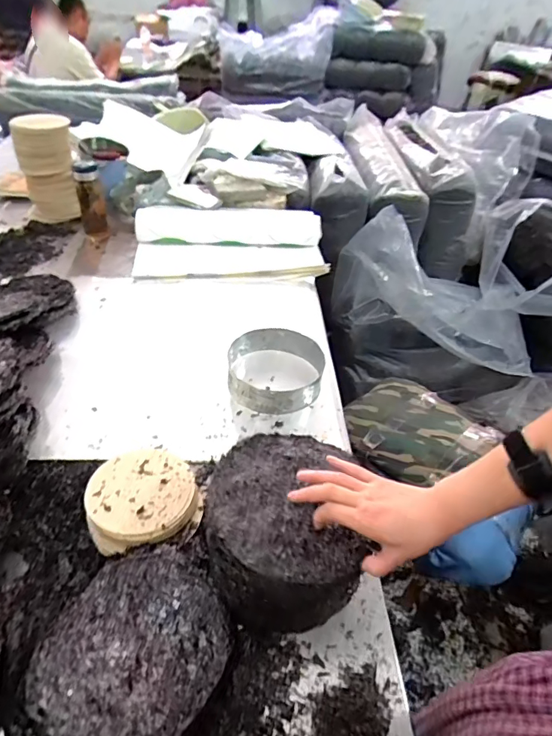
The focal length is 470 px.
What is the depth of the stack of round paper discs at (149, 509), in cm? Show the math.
Edge pixels: (85, 516), (195, 481)
Real span ≈ 16.4 cm
Apparent span = sqrt((195 - 85)^2 + (516 - 481)^2) = 115 px
Depth = focal length * real span / apparent span = 470 * 16.4 / 115 = 67.0 cm
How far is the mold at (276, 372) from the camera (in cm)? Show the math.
Edge pixels: (228, 367), (325, 367)
Real span ≈ 18.3 cm
Apparent span = 325 - 228 = 97 px
Depth = focal length * real span / apparent span = 470 * 18.3 / 97 = 88.7 cm
